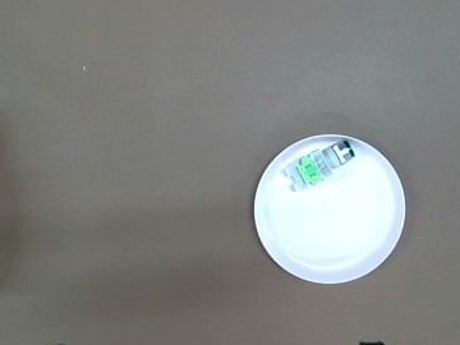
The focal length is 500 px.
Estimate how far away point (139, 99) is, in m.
0.623
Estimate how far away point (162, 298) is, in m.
0.639
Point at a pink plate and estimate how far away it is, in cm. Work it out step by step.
Position in the image: (345, 235)
Edge pixels: (276, 262), (383, 155)
Apparent span = √((383 − 276)² + (262 − 155)²) = 151 px
Real span ≈ 18.5 cm
Distance = focal length × real span ÷ apparent span = 500 × 18.5 ÷ 151 = 61.3 cm
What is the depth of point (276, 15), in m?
0.609
